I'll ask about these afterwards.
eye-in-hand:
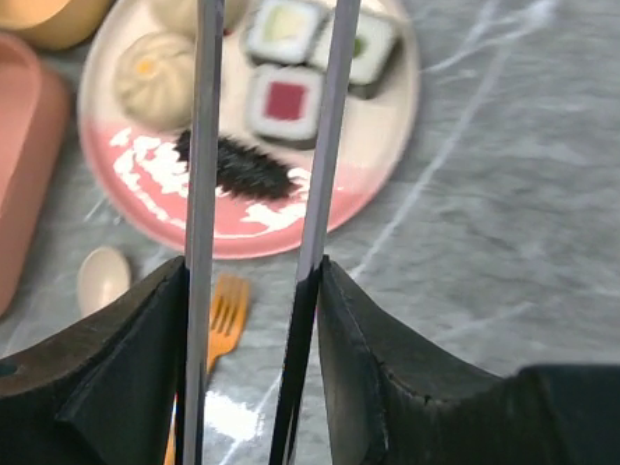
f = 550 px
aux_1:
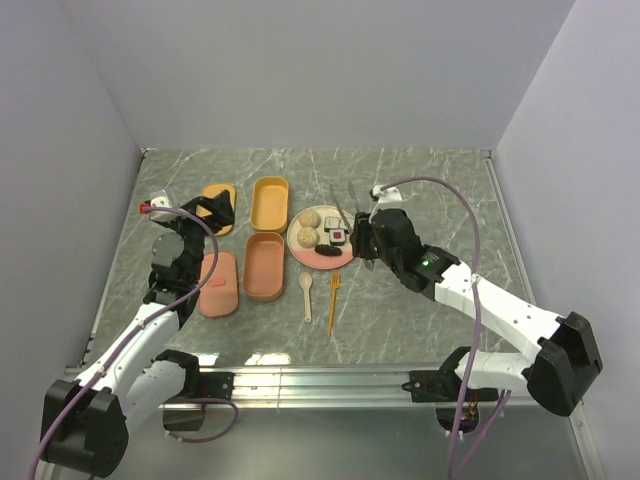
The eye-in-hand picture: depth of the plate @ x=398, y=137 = 31.0 centimetres.
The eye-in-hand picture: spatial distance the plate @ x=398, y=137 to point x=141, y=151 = 15.7 centimetres.
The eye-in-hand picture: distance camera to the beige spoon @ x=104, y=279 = 32.8 centimetres.
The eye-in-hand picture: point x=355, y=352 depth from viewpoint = 8.6 centimetres.
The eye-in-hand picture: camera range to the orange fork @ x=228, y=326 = 32.1 centimetres.
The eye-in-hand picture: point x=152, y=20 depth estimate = 34.5 centimetres.
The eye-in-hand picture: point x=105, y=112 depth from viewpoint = 34.1 centimetres.
